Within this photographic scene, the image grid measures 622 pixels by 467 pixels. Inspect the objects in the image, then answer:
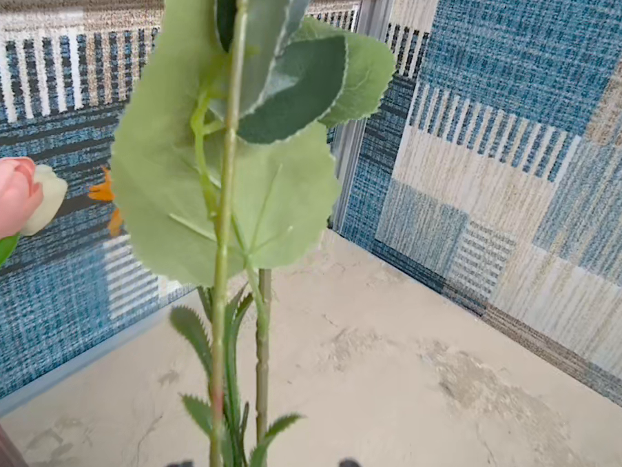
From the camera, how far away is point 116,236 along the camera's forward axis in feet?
1.629

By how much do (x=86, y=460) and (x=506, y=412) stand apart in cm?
44.4

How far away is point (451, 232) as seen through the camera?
72.9 cm

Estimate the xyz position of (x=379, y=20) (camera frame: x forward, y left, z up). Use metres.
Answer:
(0.667, -0.092, 0.285)

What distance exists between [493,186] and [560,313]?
0.600ft

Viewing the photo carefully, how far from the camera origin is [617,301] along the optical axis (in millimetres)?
619

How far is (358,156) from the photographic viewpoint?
78.8cm

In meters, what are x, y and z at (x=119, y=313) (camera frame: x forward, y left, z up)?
(0.547, 0.238, -0.091)

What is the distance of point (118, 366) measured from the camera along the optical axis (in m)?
0.489

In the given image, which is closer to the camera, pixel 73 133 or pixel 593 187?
pixel 73 133

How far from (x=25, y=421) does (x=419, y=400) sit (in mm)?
410

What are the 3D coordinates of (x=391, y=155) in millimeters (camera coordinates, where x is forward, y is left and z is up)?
(746, -121, 117)

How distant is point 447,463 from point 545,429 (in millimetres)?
136

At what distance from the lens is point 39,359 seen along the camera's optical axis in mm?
478

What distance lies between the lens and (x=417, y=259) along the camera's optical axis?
784mm

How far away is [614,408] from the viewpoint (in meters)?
0.588

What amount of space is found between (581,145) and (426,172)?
0.657ft

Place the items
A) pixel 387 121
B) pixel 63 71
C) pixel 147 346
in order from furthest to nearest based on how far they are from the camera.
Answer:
pixel 387 121
pixel 147 346
pixel 63 71

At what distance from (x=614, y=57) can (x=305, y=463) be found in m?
0.513

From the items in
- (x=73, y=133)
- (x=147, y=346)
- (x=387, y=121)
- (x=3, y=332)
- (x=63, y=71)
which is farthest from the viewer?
(x=387, y=121)

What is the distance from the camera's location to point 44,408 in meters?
0.434

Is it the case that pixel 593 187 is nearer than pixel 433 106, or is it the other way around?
pixel 593 187

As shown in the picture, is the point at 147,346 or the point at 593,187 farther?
the point at 593,187
